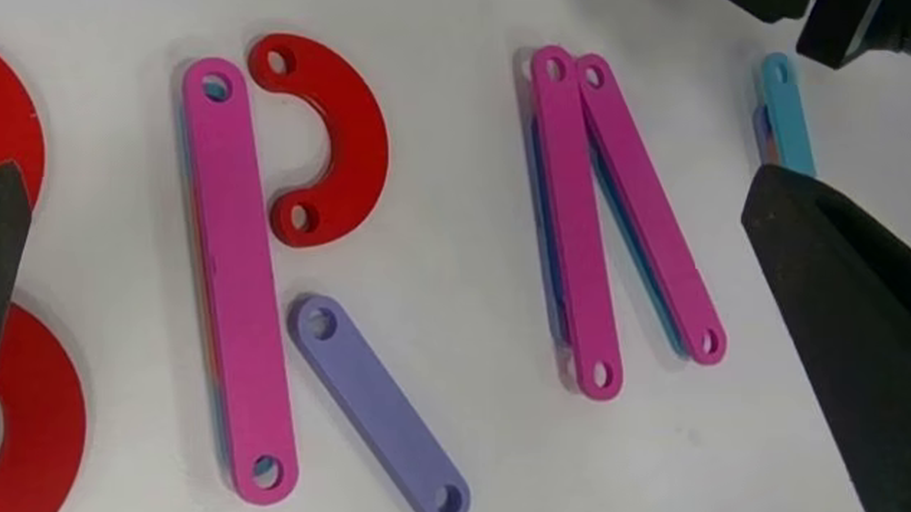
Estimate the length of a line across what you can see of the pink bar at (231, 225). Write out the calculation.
True span ≈ 13.0 cm
Edges: (211, 59), (266, 503)
Span in the image = sqrt((266 - 211)^2 + (503 - 59)^2) = 447 px
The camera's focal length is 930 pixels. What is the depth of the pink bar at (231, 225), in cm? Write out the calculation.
Depth = focal length * true span / span in the image = 930 * 13.0 / 447 = 27.0 cm
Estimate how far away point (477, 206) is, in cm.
33.2
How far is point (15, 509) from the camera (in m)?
0.23
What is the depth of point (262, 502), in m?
0.26
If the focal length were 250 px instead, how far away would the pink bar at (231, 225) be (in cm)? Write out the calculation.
Depth = focal length * true span / span in the image = 250 * 13.0 / 447 = 7.3 cm
